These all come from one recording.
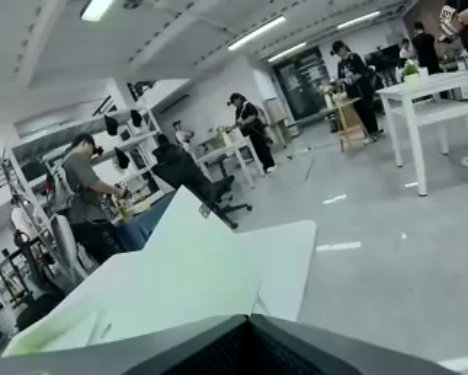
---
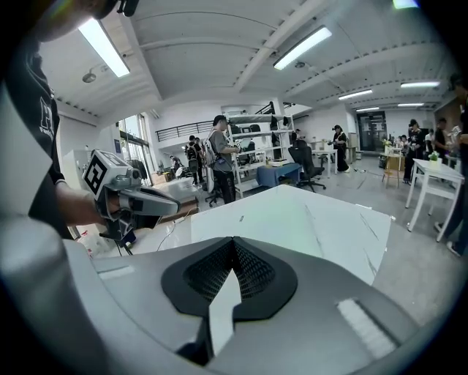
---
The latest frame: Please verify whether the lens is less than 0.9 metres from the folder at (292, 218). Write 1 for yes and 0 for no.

1

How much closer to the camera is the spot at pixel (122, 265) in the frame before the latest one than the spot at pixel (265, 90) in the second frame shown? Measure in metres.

2.25 metres

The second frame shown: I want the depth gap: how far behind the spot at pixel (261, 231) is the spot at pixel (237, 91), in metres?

2.10 metres

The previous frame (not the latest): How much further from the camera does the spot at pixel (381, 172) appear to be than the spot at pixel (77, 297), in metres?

1.50 metres

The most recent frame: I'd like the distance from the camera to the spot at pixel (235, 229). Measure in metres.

0.45 metres

